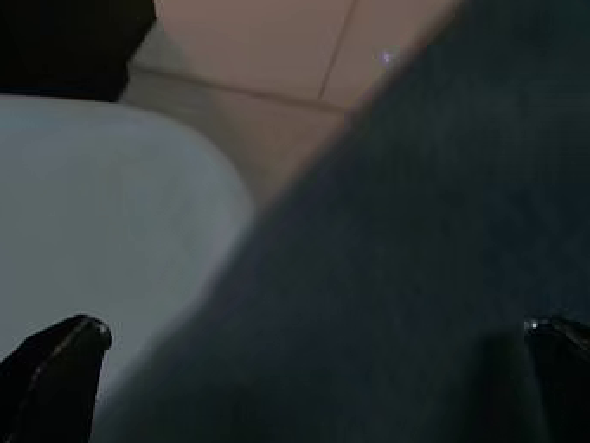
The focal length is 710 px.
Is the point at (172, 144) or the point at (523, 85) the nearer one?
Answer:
The point at (523, 85)
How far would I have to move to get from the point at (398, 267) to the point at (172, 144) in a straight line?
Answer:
About 0.408 meters
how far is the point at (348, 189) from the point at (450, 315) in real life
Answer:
About 0.031 meters
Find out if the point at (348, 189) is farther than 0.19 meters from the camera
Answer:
Nope
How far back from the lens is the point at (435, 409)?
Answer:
About 0.117 meters
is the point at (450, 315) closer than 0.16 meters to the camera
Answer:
Yep
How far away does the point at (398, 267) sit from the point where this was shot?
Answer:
About 0.127 meters
